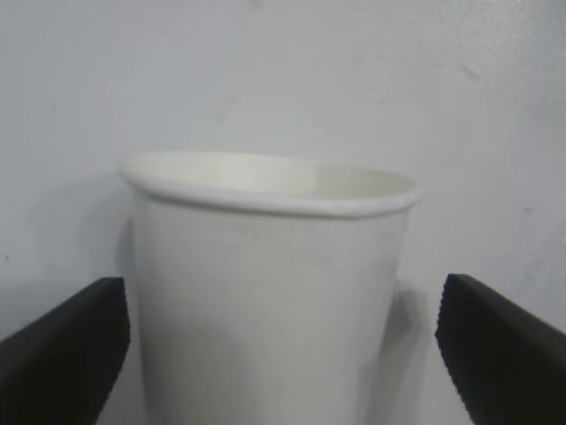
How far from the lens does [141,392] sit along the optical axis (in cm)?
13.9

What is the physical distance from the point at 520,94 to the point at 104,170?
0.12 meters

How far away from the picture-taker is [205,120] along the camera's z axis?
0.437ft

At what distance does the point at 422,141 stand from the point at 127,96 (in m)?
0.09

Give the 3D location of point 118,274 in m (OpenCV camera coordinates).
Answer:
(-0.051, 0.022, 0.137)

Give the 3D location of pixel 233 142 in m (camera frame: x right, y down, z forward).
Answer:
(-0.016, -0.017, 0.133)

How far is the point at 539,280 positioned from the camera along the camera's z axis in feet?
0.42

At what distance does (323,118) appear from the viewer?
0.429 feet

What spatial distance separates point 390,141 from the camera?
0.426ft

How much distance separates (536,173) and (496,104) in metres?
0.02

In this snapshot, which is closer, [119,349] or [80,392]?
[80,392]

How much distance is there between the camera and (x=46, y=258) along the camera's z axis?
0.14 meters

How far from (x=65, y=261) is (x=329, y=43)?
0.10 metres

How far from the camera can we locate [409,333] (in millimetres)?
132

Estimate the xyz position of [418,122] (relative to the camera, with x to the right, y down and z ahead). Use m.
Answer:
(0.037, -0.022, 0.129)

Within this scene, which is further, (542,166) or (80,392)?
(542,166)

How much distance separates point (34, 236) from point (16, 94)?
0.04 m

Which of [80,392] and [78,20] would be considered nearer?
[80,392]

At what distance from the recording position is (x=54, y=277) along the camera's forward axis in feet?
0.45

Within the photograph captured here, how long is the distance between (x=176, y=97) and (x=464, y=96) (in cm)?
8.2

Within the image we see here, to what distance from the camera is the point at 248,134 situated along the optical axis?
0.435 ft
